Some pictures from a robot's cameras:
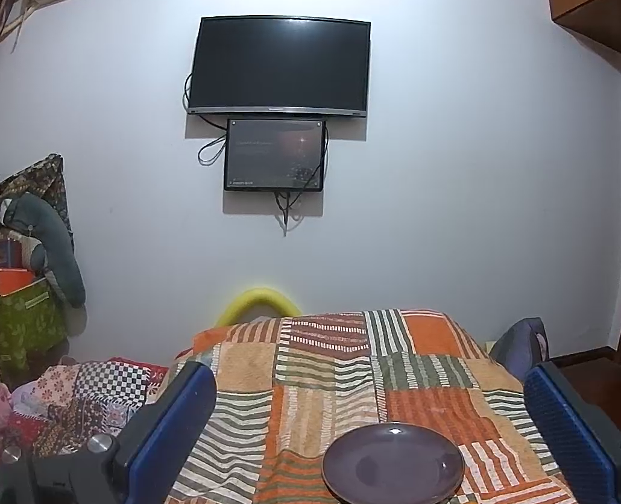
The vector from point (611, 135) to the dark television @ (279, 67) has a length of 6.1 ft.
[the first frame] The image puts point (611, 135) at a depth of 5.1 ft.
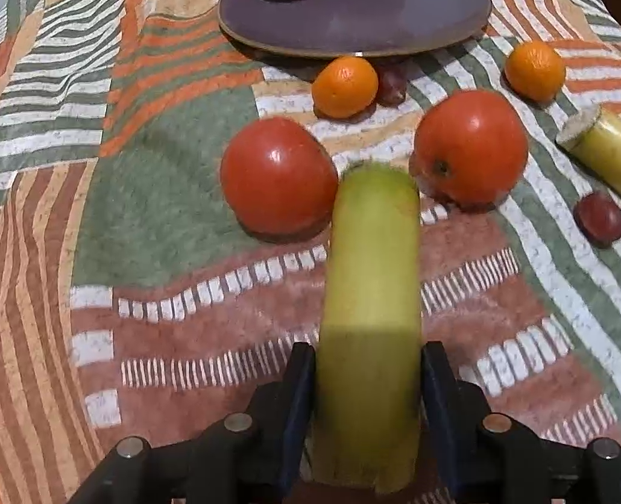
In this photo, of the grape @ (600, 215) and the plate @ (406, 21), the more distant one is the plate.
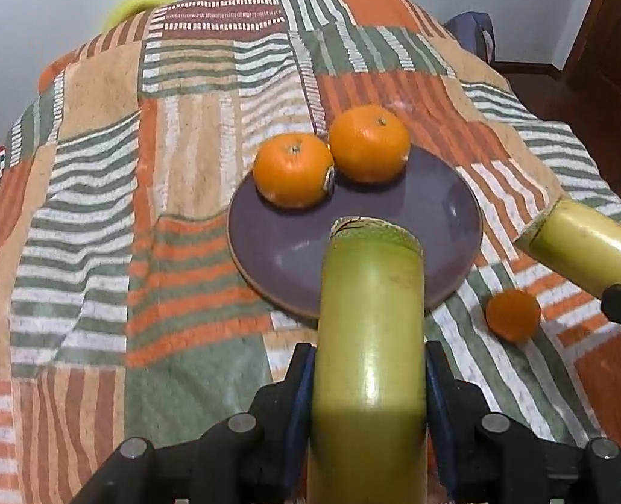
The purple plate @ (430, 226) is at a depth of 0.9 ft.
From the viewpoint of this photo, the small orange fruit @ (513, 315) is 0.7 ft away.
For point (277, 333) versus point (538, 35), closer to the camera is point (277, 333).
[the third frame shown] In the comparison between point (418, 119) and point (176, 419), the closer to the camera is point (176, 419).
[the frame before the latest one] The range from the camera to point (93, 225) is 0.5 ft.
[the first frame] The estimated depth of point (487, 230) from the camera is 5.2 ft.
